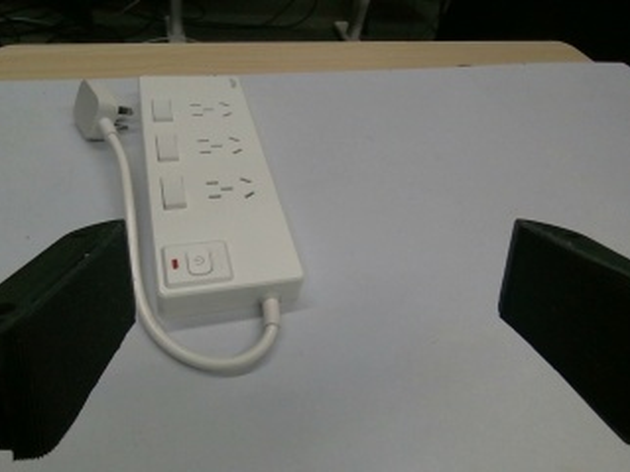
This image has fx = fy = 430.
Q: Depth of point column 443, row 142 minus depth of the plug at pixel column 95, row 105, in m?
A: 0.109 metres.
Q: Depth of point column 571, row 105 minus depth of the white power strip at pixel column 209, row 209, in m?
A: 0.236 metres.
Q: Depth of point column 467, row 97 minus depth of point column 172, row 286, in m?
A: 0.241 metres.
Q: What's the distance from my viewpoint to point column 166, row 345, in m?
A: 0.228 metres.
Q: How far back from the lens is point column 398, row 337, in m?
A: 0.268 metres.
